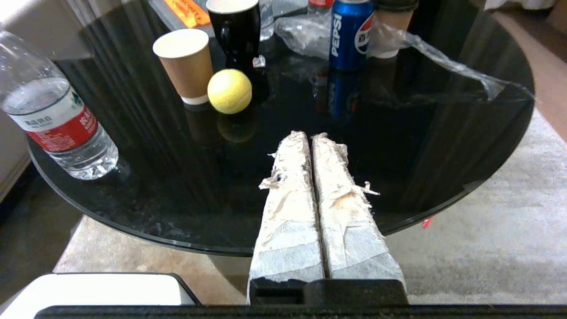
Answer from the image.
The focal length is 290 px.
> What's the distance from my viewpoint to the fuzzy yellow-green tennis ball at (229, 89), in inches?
about 16.1 in
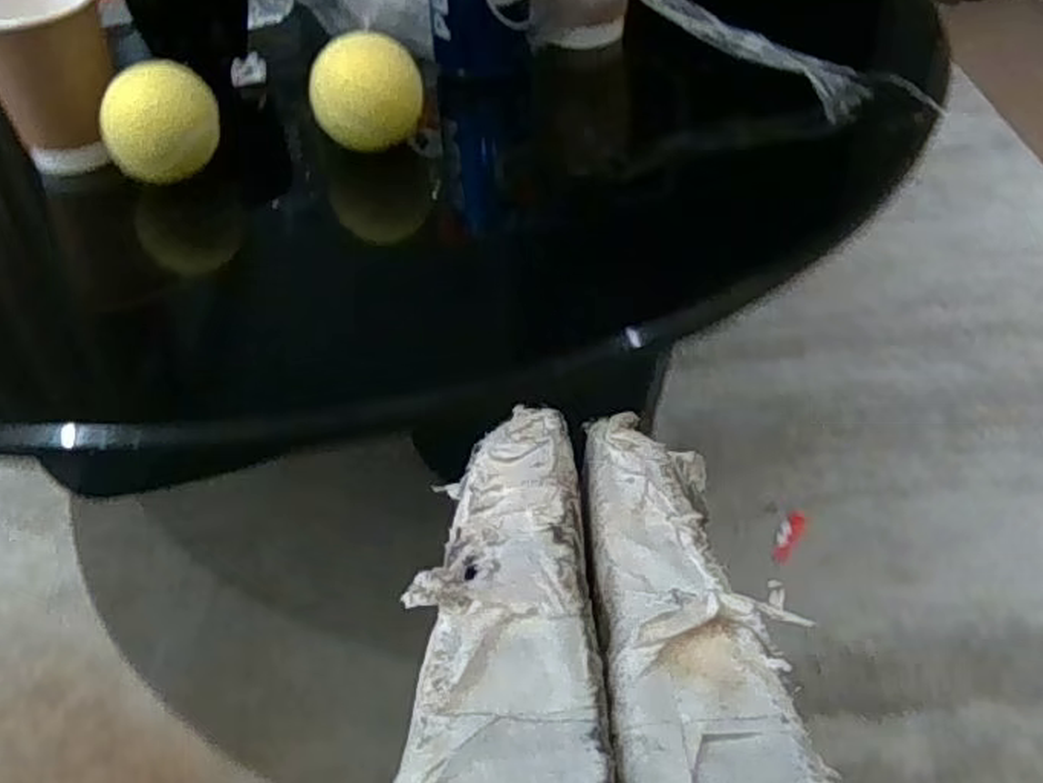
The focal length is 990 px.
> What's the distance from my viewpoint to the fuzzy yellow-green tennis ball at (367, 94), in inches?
about 22.1 in
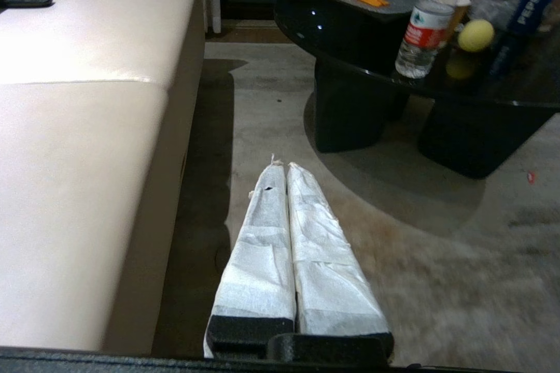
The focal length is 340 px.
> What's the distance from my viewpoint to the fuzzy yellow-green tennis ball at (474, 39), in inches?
about 28.7 in
